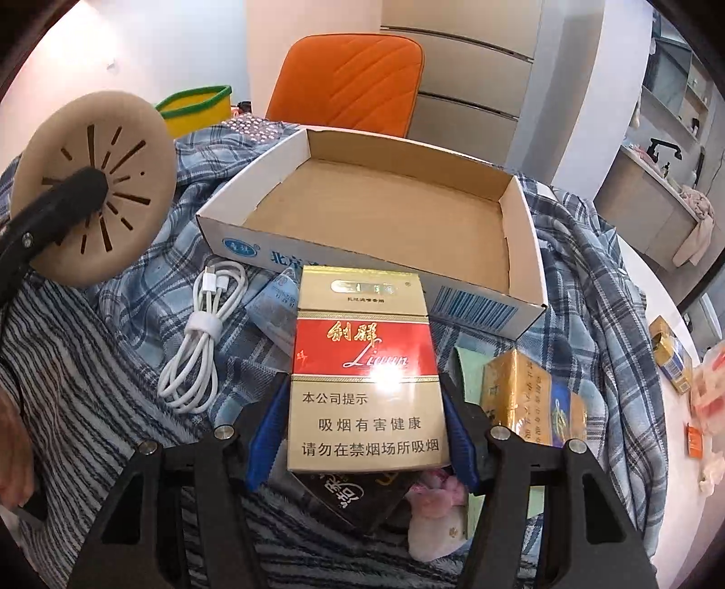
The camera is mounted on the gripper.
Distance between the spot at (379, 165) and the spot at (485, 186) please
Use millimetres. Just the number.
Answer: 121
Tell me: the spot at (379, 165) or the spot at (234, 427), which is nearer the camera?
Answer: spot at (234, 427)
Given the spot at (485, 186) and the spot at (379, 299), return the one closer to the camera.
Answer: spot at (379, 299)
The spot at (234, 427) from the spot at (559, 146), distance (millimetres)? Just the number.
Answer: 1341
